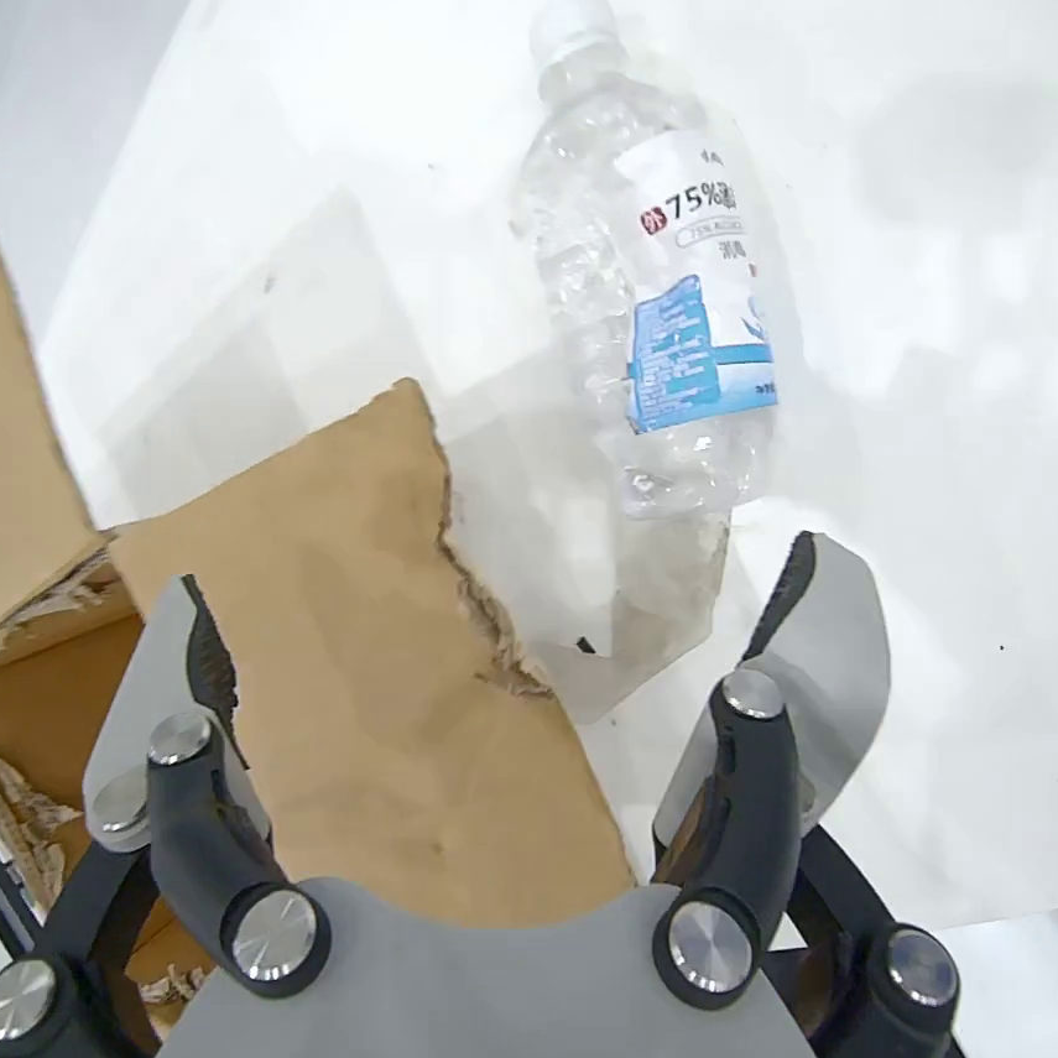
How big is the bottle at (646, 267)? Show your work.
True size: about 19.6 cm
Endpoints: (552, 2), (732, 506)
Apparent size = sqrt((732 - 552)^2 + (506 - 2)^2) = 535 px
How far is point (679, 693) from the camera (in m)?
0.285
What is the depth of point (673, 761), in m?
0.297
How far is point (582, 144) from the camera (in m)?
0.195
